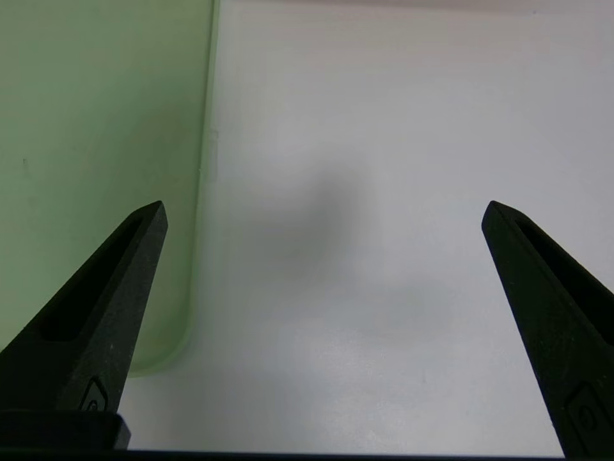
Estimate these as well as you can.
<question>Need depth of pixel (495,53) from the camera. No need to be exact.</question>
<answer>Somewhere near 0.26 meters.</answer>
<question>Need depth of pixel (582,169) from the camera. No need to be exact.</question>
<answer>Somewhere near 0.25 meters.</answer>
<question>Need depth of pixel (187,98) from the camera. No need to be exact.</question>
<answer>Somewhere near 0.25 meters.</answer>
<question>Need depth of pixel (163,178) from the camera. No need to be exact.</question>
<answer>Somewhere near 0.24 meters.</answer>
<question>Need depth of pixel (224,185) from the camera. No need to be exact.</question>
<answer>Somewhere near 0.24 meters.</answer>
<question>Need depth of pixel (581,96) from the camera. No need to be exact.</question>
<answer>Somewhere near 0.26 meters.</answer>
